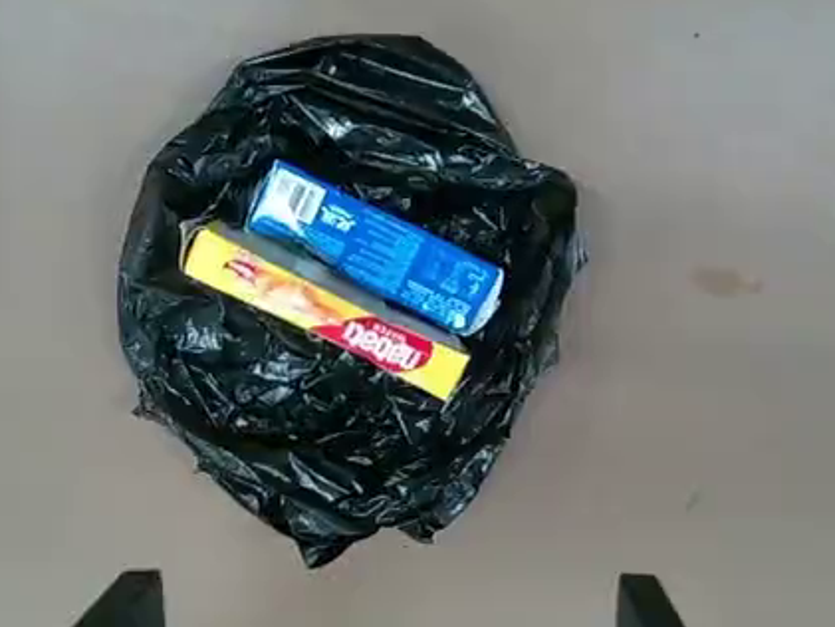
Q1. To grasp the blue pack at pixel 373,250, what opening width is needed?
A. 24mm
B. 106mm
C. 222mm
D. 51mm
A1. D

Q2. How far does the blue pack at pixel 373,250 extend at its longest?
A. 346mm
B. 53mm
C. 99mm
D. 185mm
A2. D

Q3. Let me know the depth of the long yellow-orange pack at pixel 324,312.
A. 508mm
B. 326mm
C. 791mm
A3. A

